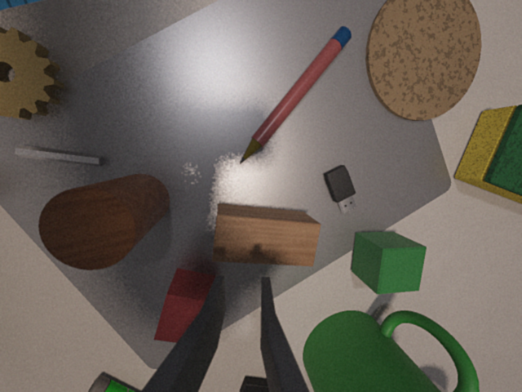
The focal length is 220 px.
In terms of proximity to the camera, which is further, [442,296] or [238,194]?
[442,296]

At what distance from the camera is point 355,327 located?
0.198m

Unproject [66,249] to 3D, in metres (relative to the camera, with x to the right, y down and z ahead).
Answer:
(-0.087, 0.024, 0.100)

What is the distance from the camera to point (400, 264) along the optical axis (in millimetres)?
171

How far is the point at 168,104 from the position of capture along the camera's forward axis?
0.519ft

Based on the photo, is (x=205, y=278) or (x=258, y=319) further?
(x=258, y=319)

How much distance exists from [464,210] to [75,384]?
1.266 ft

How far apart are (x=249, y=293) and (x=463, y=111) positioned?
0.824 feet

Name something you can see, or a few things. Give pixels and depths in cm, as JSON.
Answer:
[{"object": "cylinder", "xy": [102, 220], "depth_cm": 10.0}, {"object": "plug", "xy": [254, 384], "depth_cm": 20.7}, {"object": "marker", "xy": [298, 90], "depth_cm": 16.0}, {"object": "USB stick", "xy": [340, 187], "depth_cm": 18.3}, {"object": "cube", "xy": [182, 304], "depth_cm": 15.0}, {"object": "block", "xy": [264, 236], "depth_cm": 15.0}]

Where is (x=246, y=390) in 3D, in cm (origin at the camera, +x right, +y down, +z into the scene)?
(-1.4, 18.0, 20.6)

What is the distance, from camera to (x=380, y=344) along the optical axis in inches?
7.08

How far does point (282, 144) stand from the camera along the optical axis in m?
0.177

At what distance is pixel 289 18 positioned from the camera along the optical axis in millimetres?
161

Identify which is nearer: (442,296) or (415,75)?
(415,75)

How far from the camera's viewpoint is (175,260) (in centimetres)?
18.0

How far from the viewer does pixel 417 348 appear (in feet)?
0.801

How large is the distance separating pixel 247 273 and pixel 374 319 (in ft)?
0.456

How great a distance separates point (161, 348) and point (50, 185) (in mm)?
156
